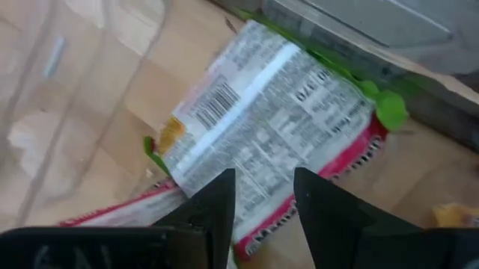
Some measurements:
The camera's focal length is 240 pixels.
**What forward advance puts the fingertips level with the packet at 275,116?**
about 0.046 metres

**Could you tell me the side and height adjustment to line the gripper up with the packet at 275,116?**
right by 0.010 metres, up by 0.015 metres

